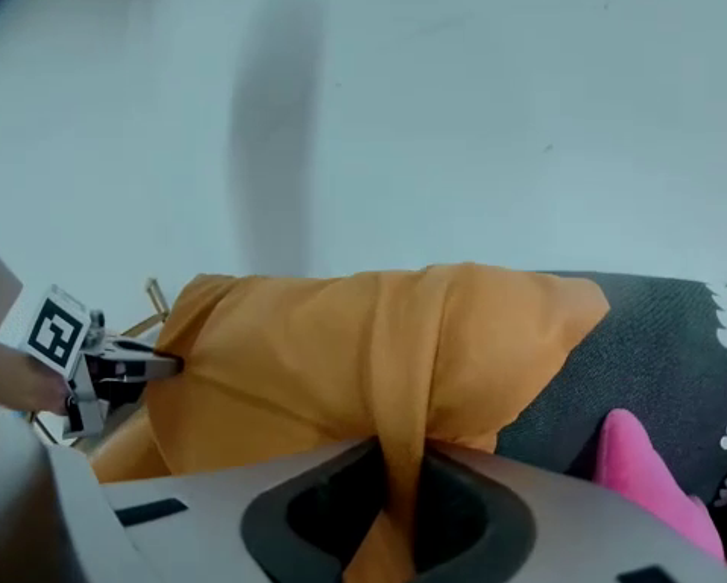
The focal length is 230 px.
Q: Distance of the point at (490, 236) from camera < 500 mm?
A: yep
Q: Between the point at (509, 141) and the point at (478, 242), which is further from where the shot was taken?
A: the point at (478, 242)
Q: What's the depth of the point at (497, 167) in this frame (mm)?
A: 209 mm
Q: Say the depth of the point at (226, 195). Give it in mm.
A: 514 mm
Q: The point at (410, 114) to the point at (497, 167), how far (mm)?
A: 119 mm
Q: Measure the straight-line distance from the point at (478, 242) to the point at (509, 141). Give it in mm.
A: 116 mm
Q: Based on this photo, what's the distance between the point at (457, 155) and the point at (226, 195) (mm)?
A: 523 mm
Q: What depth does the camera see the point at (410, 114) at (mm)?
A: 238 mm
